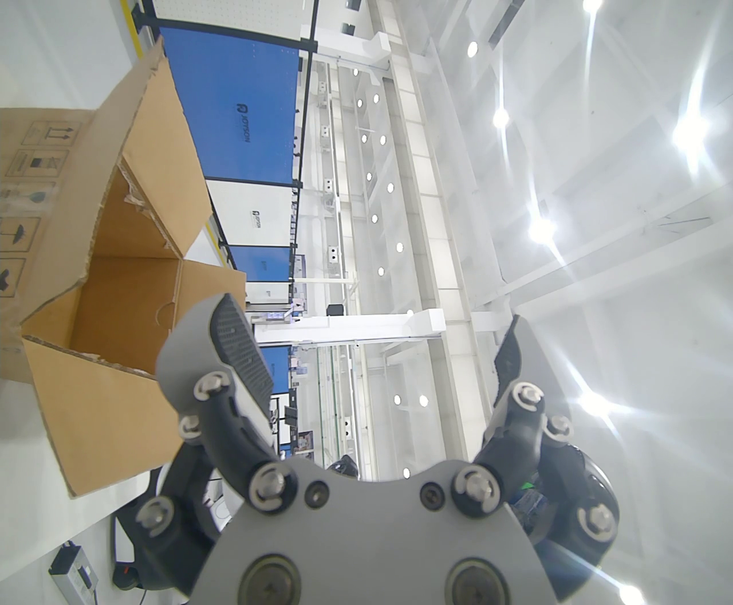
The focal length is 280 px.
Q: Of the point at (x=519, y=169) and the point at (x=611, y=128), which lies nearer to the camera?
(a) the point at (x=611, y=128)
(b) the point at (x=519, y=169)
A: a
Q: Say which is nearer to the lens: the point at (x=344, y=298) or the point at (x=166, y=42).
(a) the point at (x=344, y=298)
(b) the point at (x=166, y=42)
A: b
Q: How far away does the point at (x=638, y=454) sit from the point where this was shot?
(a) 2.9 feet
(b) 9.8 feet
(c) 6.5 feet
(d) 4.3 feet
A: b
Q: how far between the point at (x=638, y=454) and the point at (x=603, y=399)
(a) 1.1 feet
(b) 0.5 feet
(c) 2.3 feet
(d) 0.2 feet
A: c
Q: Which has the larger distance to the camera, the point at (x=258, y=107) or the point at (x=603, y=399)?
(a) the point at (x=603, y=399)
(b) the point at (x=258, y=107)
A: a
